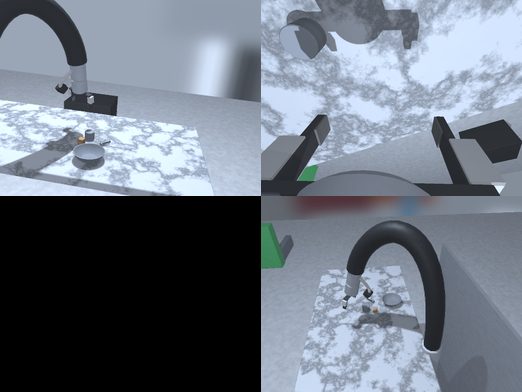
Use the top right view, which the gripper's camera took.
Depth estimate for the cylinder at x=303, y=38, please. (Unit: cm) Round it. 15 centimetres
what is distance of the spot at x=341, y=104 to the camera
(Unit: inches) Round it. 10 inches
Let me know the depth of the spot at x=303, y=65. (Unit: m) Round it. 0.20 metres
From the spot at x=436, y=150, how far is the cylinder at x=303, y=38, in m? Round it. 2.53 metres
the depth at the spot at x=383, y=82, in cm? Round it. 23 centimetres
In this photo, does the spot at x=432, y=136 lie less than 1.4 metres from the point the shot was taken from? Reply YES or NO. NO
